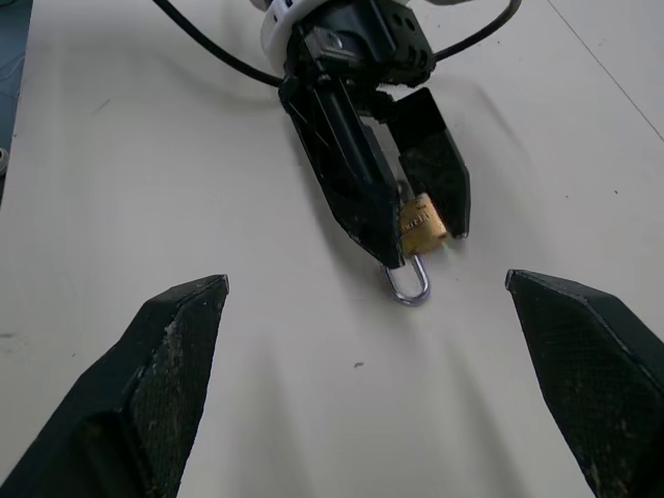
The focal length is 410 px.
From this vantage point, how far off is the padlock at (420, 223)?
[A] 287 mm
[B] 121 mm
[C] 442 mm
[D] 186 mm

[D]

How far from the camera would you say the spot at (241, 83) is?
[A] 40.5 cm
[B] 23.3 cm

[B]

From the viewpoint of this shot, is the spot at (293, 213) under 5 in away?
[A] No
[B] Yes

[A]

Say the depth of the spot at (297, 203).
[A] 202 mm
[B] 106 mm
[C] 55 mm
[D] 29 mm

[A]

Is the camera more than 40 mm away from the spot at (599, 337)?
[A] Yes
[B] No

[A]

